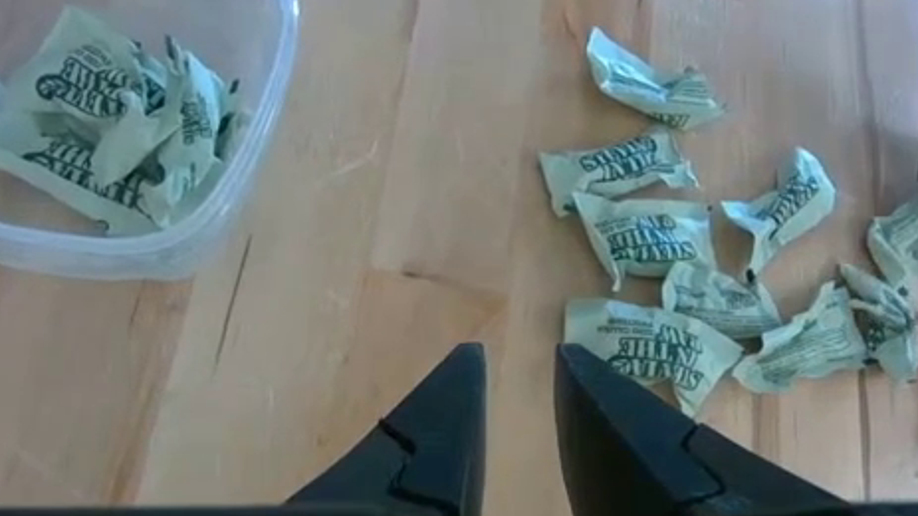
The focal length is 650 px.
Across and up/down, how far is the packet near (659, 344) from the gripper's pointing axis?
Right: 45 mm, down: 32 mm.
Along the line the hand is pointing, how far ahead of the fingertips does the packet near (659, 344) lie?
About 76 mm.
